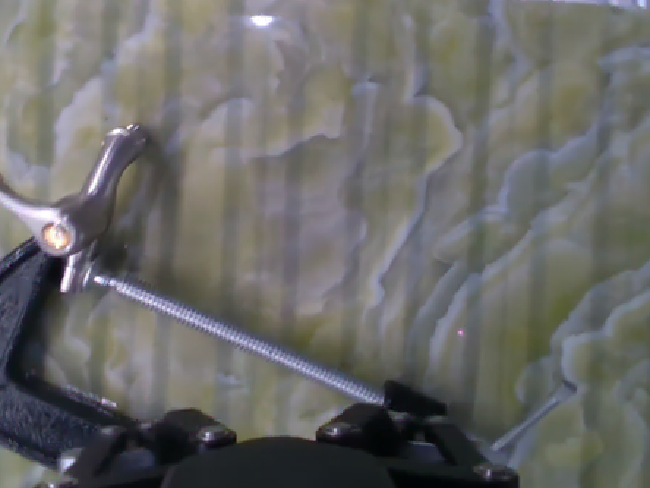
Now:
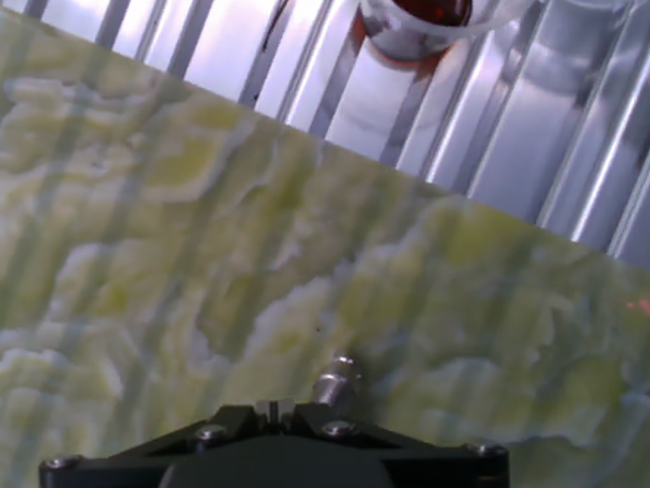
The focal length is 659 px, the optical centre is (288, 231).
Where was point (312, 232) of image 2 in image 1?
[75, 44]
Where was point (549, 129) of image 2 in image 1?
out of view
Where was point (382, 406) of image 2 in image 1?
[178, 160]
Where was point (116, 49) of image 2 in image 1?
out of view
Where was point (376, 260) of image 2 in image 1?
[132, 49]
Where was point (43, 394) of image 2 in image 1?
out of view
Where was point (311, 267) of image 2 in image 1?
[83, 72]
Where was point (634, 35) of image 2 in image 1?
out of view
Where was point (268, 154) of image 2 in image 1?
out of view
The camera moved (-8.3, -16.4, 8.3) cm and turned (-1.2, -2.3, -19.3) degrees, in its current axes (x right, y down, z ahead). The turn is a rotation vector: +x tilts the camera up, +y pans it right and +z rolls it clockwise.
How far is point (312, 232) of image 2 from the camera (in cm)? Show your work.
In image 1: (75, 44)
Lens distortion: small
Without the rotation = (75, 44) rotated by (1.2, 2.3, 19.3) degrees = (177, -24)
Disparity in y = -24 - 232 = -256 px
Pixels from centre = -24 - 231 = -255 px
Depth = (focal length × move down - pixels from centre × move ahead) / disparity = (659 × (-16.4) - (-255) × 8.3) / (-256) = (-10807.6 - (-2116.5)) / (-256) = -8691.1 / (-256) = 33.9 cm
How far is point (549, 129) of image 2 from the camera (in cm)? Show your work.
In image 1: out of view, so can't triangulate
Depth ≈ 34.0 cm
